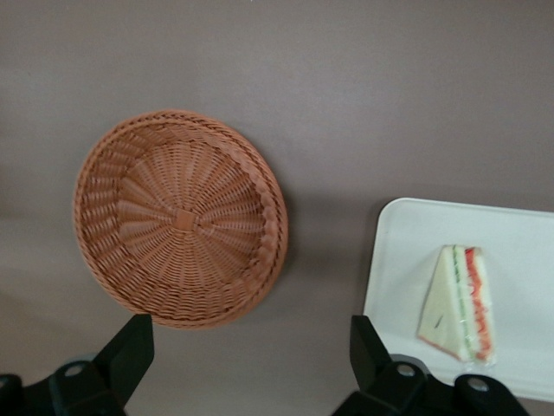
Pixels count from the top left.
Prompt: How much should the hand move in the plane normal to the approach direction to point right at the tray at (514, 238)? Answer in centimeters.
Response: 32.4 right; 2.8 down

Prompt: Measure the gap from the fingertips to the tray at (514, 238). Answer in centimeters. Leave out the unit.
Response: 42.5

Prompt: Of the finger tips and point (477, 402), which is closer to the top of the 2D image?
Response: the finger tips

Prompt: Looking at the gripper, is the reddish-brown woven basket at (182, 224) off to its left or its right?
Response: left

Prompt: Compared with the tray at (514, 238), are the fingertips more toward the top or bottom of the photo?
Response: bottom

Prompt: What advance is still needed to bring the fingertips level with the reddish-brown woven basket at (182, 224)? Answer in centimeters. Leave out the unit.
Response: 31.7

